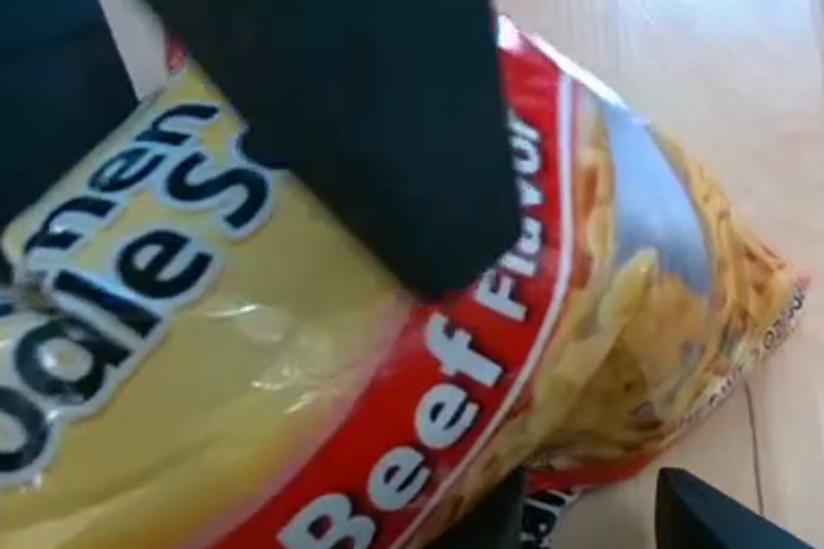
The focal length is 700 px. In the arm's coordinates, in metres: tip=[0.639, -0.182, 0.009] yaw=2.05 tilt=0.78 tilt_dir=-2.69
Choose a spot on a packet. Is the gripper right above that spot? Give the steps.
Packet: at (157, 438)
Going straight down, the gripper lands at: (583, 495)
Offset right in the image ≈ -0.042 m
Offset up in the image ≈ -0.010 m (measured in the arm's xy plane; from this camera angle, the point appears above the landing spot)
Image right, in the arm's axes = (cos(yaw), sin(yaw)) = (cos(2.05), sin(2.05)) = (-0.461, 0.887)
Image up, in the arm's axes = (-sin(yaw), cos(yaw)) = (-0.887, -0.461)
Move = offset right × image right + offset up × image up = -0.042 × (-0.461, 0.887) + (-0.010) × (-0.887, -0.461) = (0.028, -0.033) m
Goal = tip + move = (0.639, -0.182) + (0.028, -0.033) = (0.667, -0.215) m
Length of the move = √(0.028² + (-0.033)²) = 0.043 m
Lined up (within 0.02 m)? 0.043 ≥ 0.02, so no
